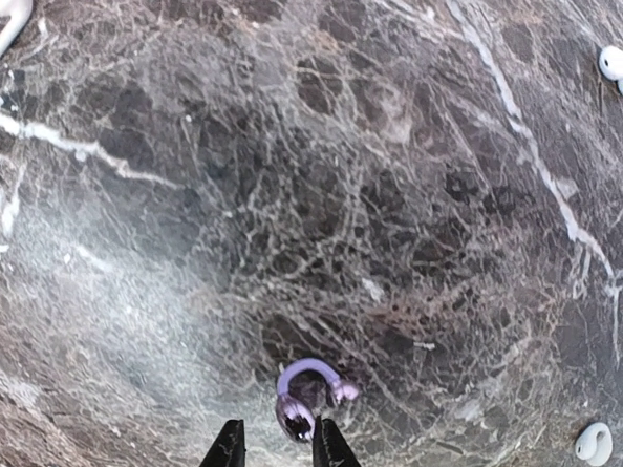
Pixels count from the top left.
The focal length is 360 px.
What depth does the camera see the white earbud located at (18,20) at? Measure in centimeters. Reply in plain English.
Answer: The white earbud located at (18,20) lies at roughly 9.3 cm from the camera.
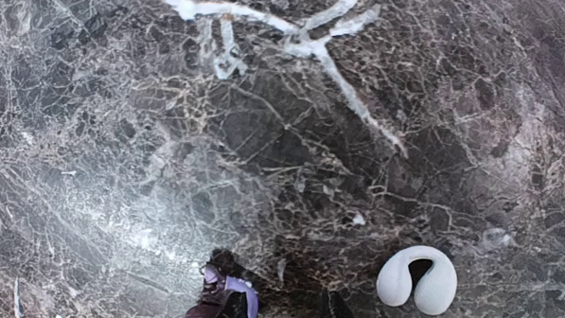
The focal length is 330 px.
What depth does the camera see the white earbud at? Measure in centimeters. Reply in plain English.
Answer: The white earbud lies at roughly 9.2 cm from the camera.
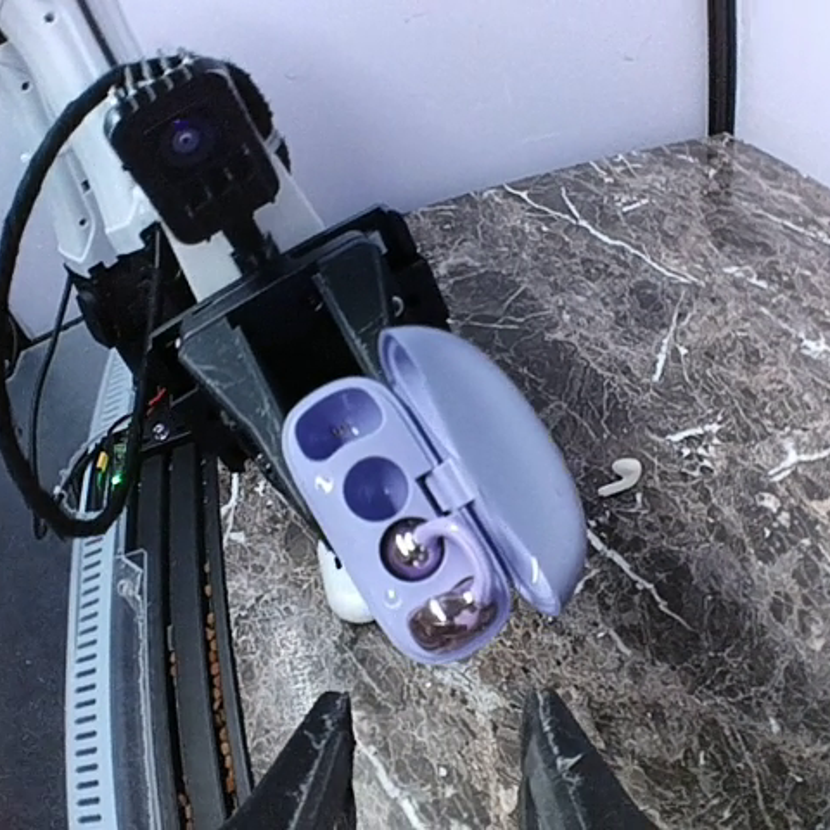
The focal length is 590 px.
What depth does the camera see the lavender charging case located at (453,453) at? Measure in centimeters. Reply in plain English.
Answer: The lavender charging case lies at roughly 10.0 cm from the camera.
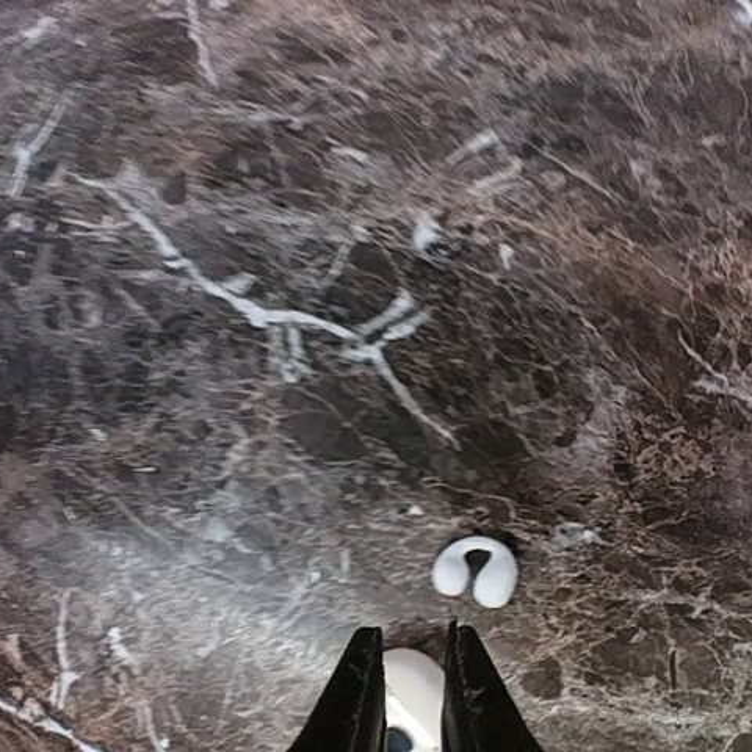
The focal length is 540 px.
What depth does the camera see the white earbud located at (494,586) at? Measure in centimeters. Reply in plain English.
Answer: The white earbud located at (494,586) lies at roughly 16.9 cm from the camera.
